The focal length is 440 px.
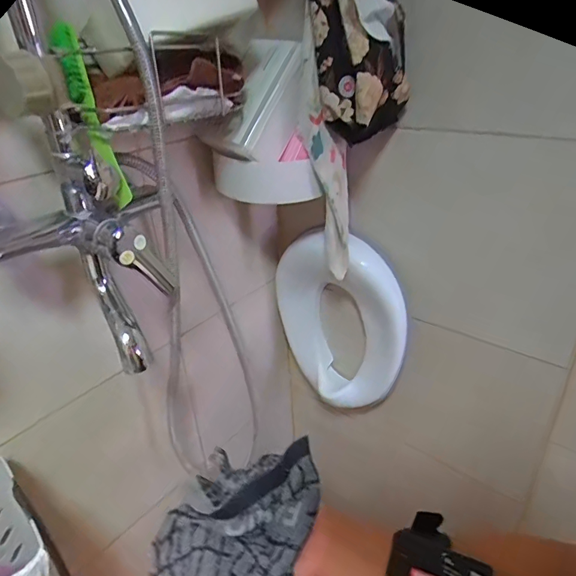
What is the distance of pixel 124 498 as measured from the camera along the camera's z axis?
710 mm

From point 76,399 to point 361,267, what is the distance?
440mm

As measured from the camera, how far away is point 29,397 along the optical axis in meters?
0.562

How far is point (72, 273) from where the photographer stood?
20.74 inches

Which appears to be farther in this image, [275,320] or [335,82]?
[275,320]

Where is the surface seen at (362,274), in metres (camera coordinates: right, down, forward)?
(0.110, -0.020, 0.658)

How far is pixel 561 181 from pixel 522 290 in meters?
0.287

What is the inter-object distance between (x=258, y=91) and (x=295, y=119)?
0.053 m

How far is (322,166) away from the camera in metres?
0.543

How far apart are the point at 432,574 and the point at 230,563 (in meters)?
0.154

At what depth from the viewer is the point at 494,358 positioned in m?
0.737

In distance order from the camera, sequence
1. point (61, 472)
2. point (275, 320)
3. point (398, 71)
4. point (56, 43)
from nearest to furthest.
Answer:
point (56, 43) → point (398, 71) → point (61, 472) → point (275, 320)

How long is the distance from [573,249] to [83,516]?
0.853 m

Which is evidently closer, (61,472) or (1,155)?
(1,155)

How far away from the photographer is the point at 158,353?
2.151 feet

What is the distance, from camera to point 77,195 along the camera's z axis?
43.7 centimetres

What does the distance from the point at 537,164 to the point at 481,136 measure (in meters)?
0.100

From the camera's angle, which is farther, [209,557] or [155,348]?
[155,348]

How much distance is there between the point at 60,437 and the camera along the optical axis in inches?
23.96

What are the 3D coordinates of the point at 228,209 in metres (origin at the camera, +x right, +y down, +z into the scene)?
(-0.087, -0.115, 0.652)

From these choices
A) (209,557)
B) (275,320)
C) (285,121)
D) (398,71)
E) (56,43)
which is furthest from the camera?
(275,320)

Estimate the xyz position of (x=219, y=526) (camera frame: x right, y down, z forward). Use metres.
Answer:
(-0.058, 0.201, 0.376)

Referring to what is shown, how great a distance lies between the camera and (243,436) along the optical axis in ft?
2.592
